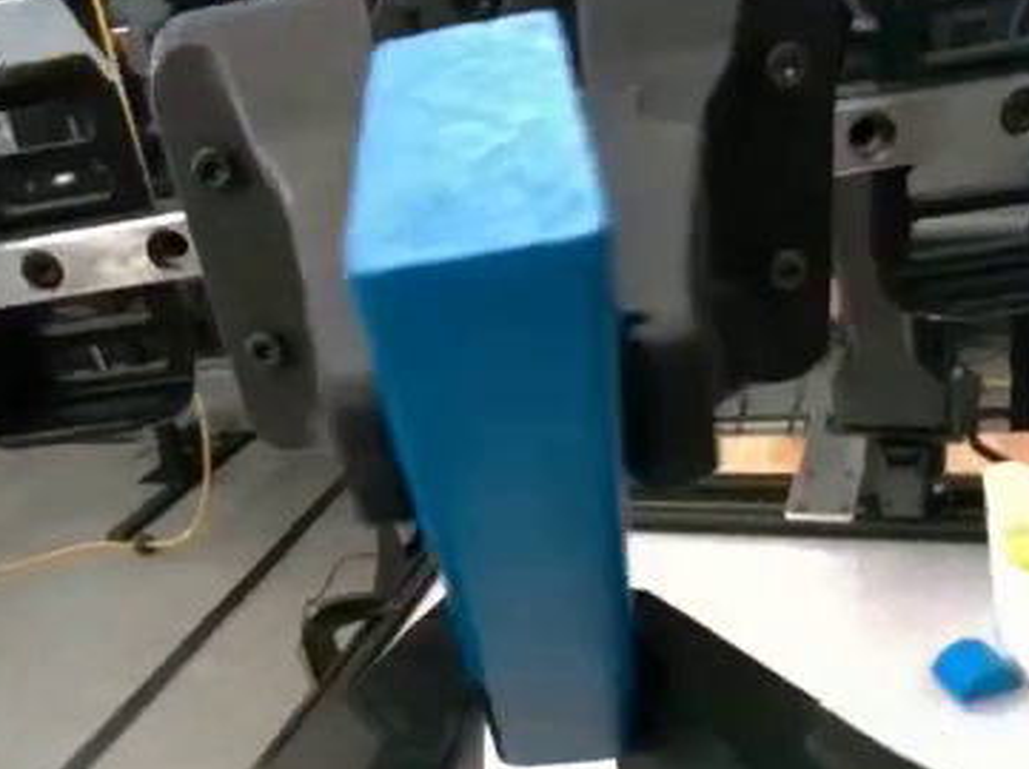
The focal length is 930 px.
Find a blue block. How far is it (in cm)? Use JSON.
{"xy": [480, 215], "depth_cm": 5.0}
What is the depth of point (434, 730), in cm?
7.1
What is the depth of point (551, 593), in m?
0.070
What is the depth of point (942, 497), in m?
0.714
